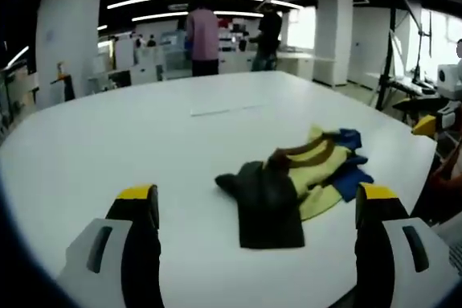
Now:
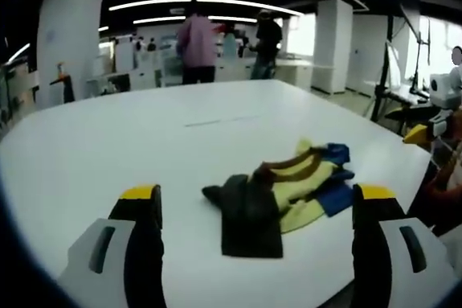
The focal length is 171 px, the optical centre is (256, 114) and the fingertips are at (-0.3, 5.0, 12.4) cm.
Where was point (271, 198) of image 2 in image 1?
[289, 184]
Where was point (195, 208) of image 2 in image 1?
[208, 198]
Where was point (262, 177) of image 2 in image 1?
[277, 163]
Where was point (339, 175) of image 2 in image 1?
[353, 160]
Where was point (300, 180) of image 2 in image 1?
[316, 165]
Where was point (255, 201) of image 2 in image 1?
[273, 188]
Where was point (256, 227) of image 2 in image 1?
[276, 214]
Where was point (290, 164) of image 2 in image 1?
[304, 150]
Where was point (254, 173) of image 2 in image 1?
[269, 159]
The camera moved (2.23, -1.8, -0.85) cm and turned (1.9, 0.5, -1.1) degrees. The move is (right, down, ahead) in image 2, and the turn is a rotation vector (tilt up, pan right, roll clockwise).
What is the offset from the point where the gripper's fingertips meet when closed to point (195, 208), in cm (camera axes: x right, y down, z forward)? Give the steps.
Match in image 1: (208, 198)
Lens distortion: too large to triangulate
Estimated depth ≈ 24.8 cm
Right of the camera ≈ -10.5 cm
Down from the camera ≈ 16.2 cm
From the fingertips = (right, down, depth) - fingertips = (-10.5, 16.2, 24.8) - (-0.3, 5.0, 12.4) = (-10.2, 11.2, 12.4) cm
Would the fingertips close on that exact spot? no
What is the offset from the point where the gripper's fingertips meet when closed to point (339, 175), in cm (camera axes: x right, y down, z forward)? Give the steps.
Match in image 1: (353, 160)
Lens distortion: too large to triangulate
Estimated depth ≈ 30.2 cm
Right of the camera ≈ 16.9 cm
Down from the camera ≈ 12.5 cm
From the fingertips = (right, down, depth) - fingertips = (16.9, 12.5, 30.2) - (-0.3, 5.0, 12.4) = (17.2, 7.5, 17.8) cm
Would the fingertips close on that exact spot? no
